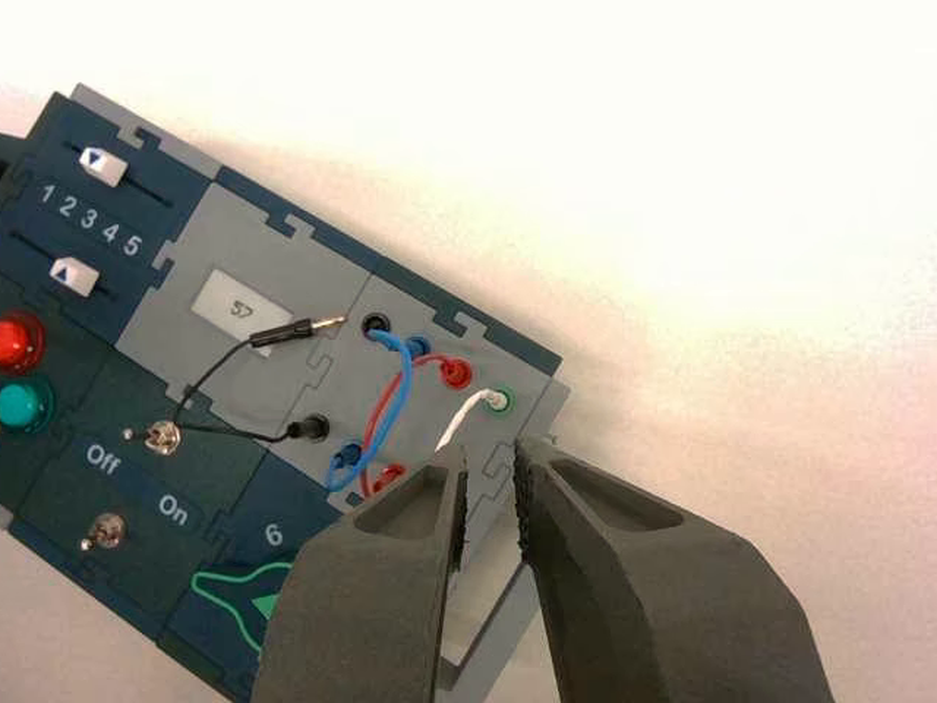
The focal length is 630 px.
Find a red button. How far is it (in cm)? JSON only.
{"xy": [16, 330], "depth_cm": 31.3}
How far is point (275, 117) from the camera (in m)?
0.41
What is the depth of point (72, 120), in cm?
33.1
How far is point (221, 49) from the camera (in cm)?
41.6
